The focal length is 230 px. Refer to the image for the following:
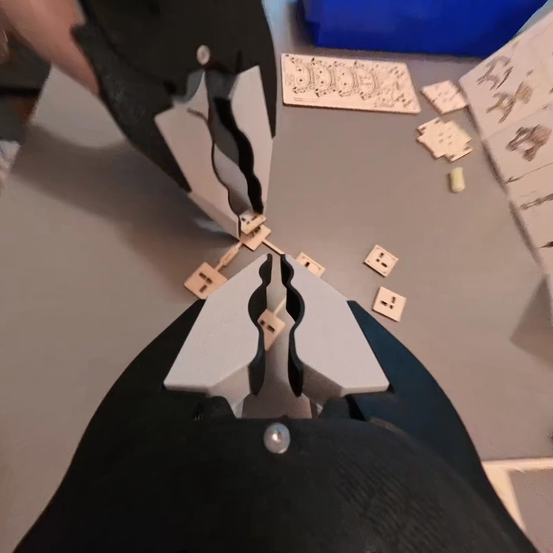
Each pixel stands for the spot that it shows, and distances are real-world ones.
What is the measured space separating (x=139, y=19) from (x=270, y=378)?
19.9 cm

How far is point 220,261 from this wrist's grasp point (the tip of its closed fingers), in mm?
64

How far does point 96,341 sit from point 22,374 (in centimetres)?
4.9

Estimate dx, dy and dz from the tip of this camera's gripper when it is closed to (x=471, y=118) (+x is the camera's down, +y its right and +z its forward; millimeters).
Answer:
(-181, 240, 134)

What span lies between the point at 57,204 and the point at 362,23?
0.399 meters

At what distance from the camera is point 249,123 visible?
145 millimetres

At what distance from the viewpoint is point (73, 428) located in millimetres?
153

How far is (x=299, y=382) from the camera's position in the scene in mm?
75

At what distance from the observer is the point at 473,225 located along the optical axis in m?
0.232

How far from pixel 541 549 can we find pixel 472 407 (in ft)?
0.272

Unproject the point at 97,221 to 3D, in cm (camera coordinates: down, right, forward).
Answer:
(-4.8, -15.6, 20.2)

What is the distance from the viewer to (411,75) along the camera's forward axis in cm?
30.6

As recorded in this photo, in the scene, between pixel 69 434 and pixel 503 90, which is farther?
pixel 503 90

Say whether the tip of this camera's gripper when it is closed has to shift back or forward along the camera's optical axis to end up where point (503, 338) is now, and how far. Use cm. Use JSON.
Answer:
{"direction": "forward", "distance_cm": 4.2}

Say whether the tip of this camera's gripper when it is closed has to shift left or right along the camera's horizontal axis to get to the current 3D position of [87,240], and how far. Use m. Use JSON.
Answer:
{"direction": "left", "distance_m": 0.160}

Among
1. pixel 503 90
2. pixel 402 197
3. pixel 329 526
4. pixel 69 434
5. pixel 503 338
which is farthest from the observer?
pixel 503 90

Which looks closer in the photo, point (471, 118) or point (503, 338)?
point (503, 338)

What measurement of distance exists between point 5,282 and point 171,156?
6.94 inches

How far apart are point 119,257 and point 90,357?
0.079 meters

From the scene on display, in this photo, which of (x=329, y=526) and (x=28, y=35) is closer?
(x=329, y=526)

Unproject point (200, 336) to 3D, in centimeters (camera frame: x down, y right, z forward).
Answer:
(2.0, -2.5, 7.8)

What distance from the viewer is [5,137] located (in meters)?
0.317

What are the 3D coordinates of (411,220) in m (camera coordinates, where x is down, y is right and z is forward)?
(-0.055, 0.133, 0.229)

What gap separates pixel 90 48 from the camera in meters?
0.088

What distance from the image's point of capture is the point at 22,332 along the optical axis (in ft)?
0.553

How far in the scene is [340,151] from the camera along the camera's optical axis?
0.824 feet

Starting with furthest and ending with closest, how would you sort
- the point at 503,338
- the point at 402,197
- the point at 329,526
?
the point at 402,197
the point at 503,338
the point at 329,526
